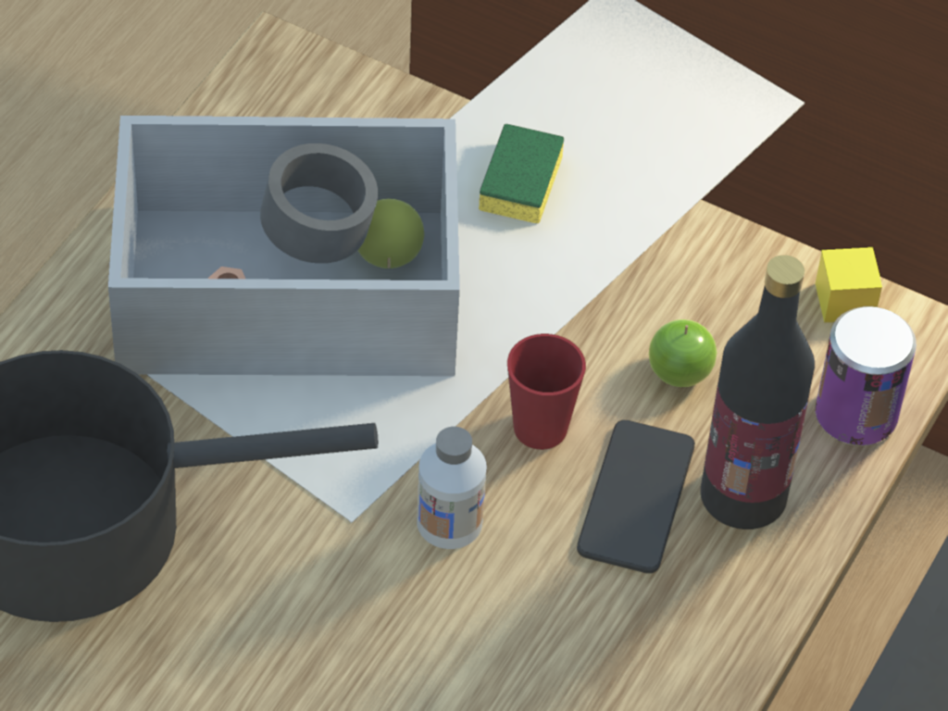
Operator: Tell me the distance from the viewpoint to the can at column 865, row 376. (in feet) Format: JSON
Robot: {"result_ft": 8.3}
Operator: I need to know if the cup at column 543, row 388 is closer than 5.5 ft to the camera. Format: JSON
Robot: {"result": false}
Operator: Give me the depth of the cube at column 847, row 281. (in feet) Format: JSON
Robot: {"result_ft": 8.7}
